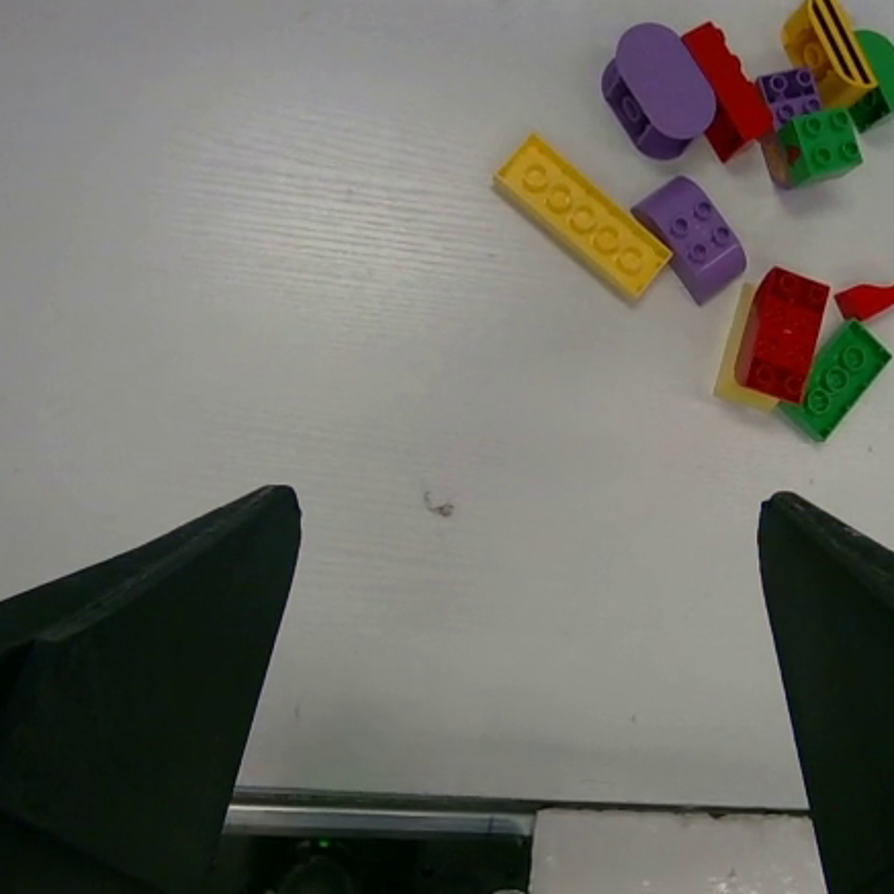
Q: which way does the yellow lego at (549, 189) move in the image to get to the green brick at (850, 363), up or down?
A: down
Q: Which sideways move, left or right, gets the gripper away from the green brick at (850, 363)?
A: left
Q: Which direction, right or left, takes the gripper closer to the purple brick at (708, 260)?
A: right
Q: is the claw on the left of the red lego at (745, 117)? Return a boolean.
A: true
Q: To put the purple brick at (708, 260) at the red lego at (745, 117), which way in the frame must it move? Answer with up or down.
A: up
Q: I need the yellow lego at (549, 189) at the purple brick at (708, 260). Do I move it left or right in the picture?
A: right
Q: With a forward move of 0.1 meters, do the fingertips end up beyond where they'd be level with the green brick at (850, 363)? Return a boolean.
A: false
